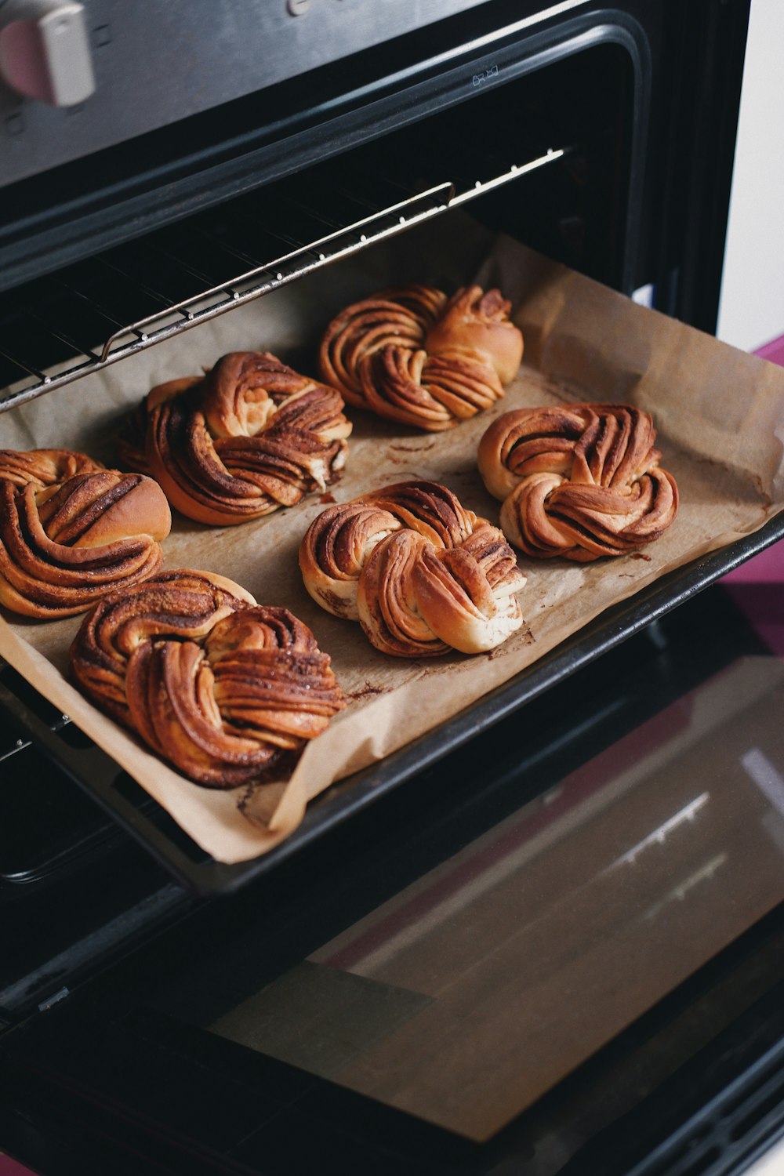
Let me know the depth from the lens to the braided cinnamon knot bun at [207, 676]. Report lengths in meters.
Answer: It's about 0.844 m away.
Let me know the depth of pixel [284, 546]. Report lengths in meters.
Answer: It's about 0.987 m away.
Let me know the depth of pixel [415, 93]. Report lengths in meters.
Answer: It's about 0.846 m away.
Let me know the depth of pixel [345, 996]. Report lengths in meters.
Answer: It's about 0.813 m away.
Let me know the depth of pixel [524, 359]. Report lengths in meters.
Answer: It's about 1.099 m away.
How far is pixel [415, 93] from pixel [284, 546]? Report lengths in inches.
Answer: It's about 10.1 in.
